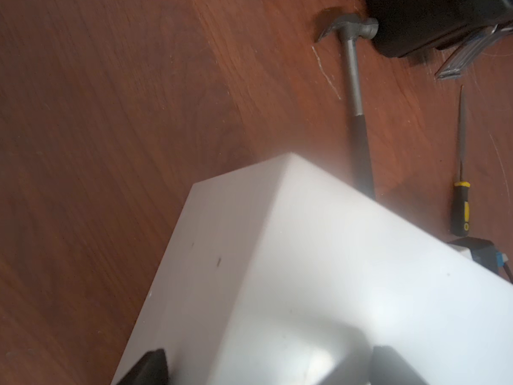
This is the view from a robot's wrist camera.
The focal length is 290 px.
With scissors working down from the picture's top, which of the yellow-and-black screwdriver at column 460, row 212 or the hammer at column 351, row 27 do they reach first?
The hammer.
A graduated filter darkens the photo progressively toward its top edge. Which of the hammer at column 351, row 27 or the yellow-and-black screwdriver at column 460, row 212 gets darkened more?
The hammer.
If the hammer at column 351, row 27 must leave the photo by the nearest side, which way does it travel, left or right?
Right.
